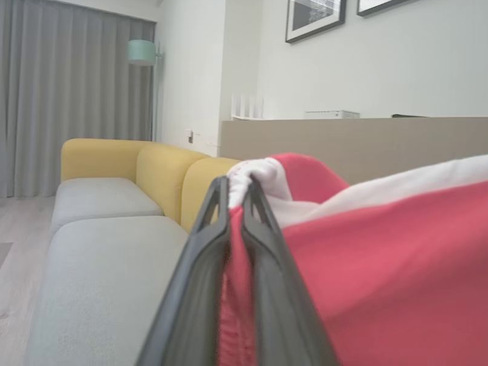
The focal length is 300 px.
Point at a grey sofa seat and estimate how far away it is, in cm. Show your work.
Pixel: (98, 197)
Opposite edges: (54, 208), (143, 192)
Apparent size = √((143 - 54)² + (208 - 192)²) = 90 px
Real size ≈ 58.1 cm
Depth = focal length · real size / apparent size = 300 · 58.1 / 90 = 193.7 cm
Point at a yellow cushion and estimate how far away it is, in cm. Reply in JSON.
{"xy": [166, 161], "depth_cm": 188.3}
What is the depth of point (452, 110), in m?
0.962
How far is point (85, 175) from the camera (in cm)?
261.0
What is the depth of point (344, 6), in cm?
136.3
